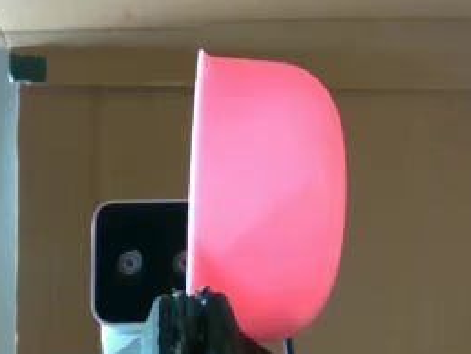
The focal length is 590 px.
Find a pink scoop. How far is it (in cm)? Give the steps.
Pixel: (265, 194)
Endpoints: (262, 340), (271, 63)
Span in the image = sqrt((271 - 262)^2 + (340 - 63)^2) = 277 px
Actual span ≈ 6.3 cm
Depth = focal length * actual span / span in the image = 590 * 6.3 / 277 = 13.4 cm
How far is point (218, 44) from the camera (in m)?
0.884
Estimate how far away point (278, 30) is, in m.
0.873
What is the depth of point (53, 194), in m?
0.937
